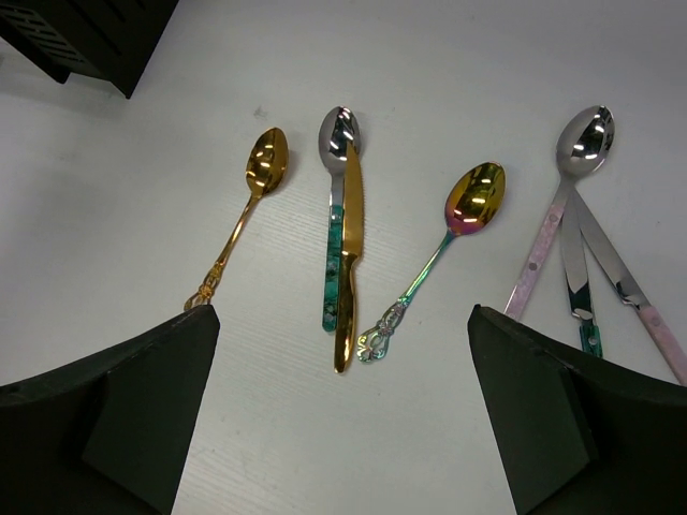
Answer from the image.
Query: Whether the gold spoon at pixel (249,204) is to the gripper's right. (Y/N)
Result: N.
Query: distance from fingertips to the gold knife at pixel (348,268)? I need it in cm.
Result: 23.1 centimetres.
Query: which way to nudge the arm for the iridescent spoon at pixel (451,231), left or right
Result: Right.
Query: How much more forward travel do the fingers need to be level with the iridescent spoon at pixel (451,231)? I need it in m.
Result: 0.181 metres.
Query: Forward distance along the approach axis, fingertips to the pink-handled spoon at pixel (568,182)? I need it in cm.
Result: 20.9 centimetres.
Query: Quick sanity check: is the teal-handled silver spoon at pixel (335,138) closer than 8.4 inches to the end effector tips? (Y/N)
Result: N.
